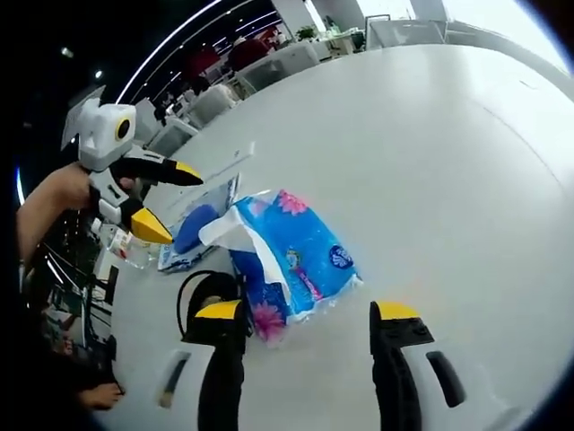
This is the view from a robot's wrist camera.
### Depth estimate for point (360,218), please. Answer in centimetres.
It's 18.7 cm away.

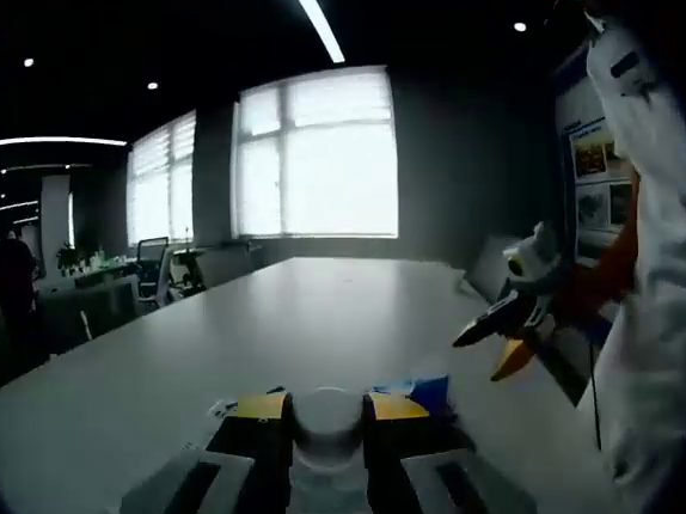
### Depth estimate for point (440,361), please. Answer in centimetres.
It's 45.4 cm away.

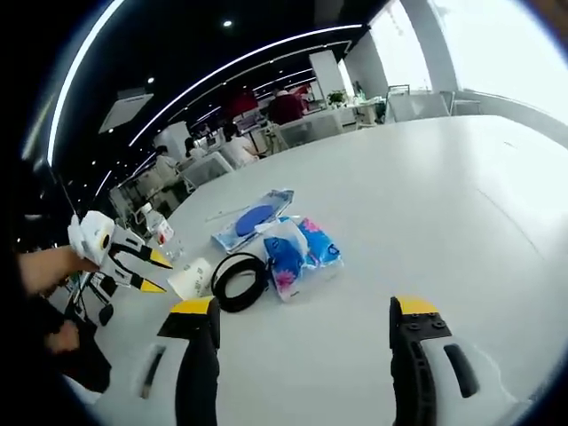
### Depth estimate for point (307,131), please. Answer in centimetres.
It's 106.4 cm away.

